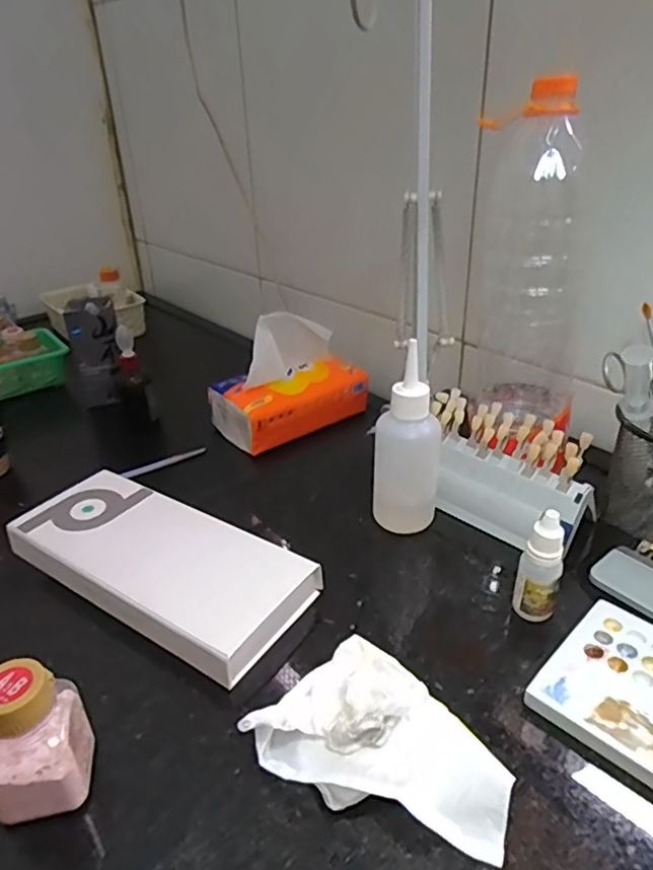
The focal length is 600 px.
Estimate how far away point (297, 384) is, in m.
0.681
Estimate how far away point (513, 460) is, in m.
0.422
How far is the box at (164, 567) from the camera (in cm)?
41.1
